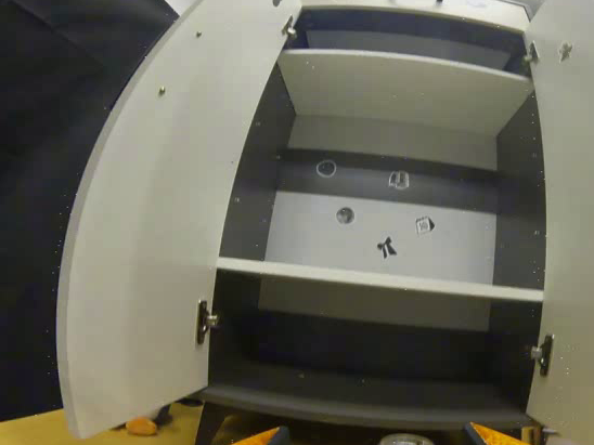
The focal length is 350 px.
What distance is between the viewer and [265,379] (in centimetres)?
51.5

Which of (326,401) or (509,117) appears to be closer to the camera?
(326,401)

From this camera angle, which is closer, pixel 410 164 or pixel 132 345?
pixel 132 345

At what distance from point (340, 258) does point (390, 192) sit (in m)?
0.189

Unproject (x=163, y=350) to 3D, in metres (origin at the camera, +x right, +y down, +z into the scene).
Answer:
(-0.145, 0.139, 0.317)

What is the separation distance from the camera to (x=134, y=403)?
26.0 centimetres

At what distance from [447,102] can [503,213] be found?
0.287m

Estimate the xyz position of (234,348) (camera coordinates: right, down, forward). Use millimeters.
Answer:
(-113, 231, 540)

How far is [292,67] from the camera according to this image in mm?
620

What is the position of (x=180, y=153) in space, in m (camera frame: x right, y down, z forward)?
(-0.120, -0.082, 0.335)

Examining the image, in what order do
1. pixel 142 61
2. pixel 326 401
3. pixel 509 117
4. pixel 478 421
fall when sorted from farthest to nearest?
pixel 509 117, pixel 326 401, pixel 478 421, pixel 142 61

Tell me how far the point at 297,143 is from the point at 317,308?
0.412 m

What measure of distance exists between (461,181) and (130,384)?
2.340 feet

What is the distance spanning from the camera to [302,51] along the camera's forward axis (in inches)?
22.80

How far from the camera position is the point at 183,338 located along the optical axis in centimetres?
35.9

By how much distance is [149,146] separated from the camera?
280 millimetres

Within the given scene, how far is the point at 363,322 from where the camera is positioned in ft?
2.052

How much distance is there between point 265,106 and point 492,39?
49.3 centimetres

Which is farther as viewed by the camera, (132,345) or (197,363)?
(197,363)

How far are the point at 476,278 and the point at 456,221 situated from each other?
0.143 m

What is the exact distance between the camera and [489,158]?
684mm

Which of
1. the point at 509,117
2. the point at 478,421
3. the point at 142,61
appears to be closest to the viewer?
the point at 142,61

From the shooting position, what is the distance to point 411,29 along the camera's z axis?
60.8 centimetres
